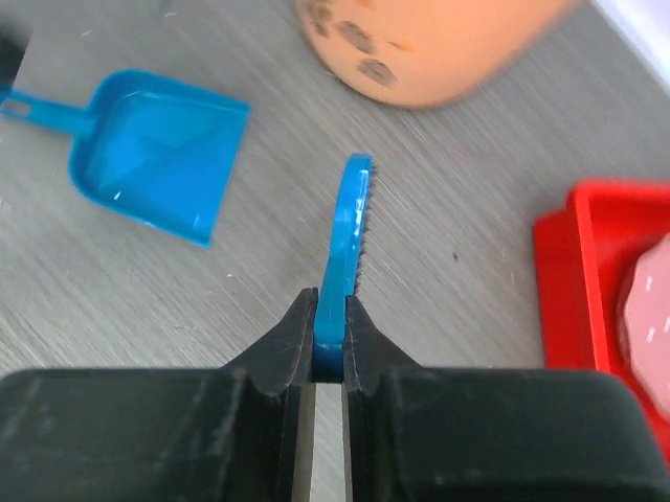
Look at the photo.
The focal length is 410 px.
Query: At what distance from the camera does the surface at (106, 362) appear? Roughly is fine. Reply in plain English.
Result: Roughly 305 mm from the viewpoint.
Query: At what distance from the camera does the surface at (477, 130) appear? Roughly is fine. Reply in plain English.
Result: Roughly 413 mm from the viewpoint.
Query: At what distance from the camera does the surface at (124, 411) appear? Roughly is fine. Reply in plain English.
Result: Roughly 32 mm from the viewpoint.
Query: At what distance from the camera does the surface at (39, 141) appear? Roughly is fine. Reply in plain English.
Result: Roughly 319 mm from the viewpoint.
